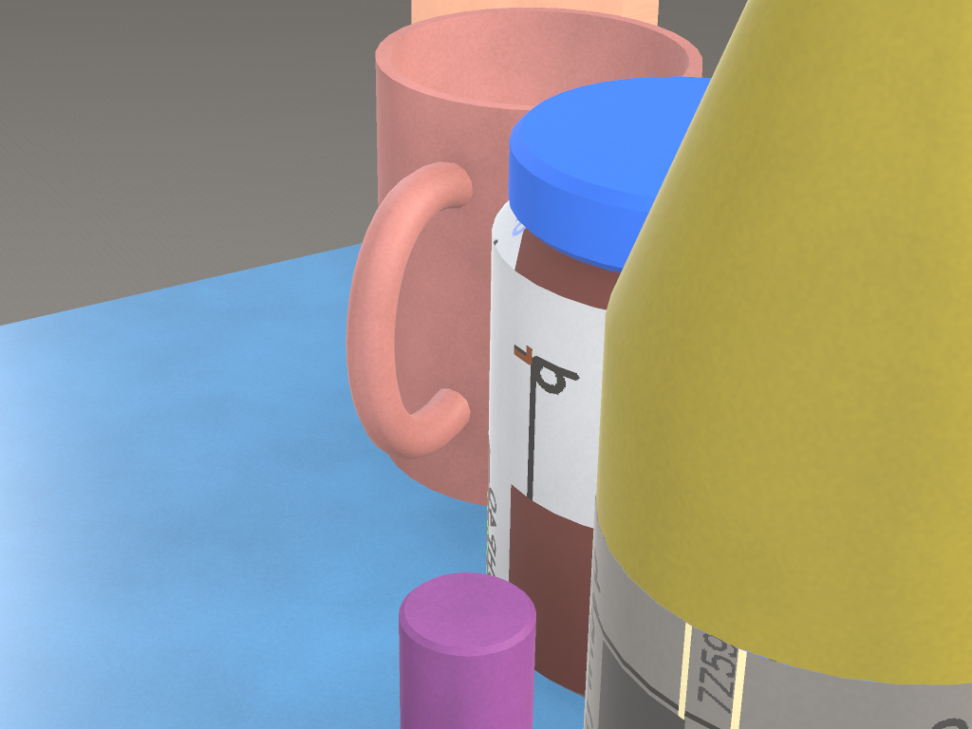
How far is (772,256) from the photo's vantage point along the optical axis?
159mm

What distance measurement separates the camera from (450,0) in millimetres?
2099

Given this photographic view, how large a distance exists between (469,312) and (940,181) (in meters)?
0.235

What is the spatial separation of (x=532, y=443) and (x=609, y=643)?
130mm

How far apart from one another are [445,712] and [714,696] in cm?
13.2

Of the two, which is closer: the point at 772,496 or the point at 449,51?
the point at 772,496

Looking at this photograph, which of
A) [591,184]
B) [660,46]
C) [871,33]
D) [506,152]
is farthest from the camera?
[660,46]

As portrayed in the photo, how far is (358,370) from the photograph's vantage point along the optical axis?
356 millimetres

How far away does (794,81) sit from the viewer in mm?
157

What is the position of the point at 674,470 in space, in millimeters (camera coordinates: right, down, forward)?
(18, 10, 169)

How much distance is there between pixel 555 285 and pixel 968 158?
6.04 inches

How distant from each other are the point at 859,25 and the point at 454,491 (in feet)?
0.865

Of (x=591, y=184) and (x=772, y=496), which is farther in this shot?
(x=591, y=184)

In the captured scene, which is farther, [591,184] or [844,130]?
[591,184]

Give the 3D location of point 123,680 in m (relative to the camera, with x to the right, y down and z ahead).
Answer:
(-0.072, 0.063, 0.346)

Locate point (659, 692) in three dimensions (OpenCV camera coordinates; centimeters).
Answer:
(1.8, 3.4, 18.2)

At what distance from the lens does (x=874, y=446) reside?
15.6 cm

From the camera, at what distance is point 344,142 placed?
309.7cm

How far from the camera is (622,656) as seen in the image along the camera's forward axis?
18.7 cm

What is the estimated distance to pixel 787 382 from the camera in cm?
15.8

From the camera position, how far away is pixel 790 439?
0.521 feet

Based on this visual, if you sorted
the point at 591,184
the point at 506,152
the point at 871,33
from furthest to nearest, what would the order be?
1. the point at 506,152
2. the point at 591,184
3. the point at 871,33
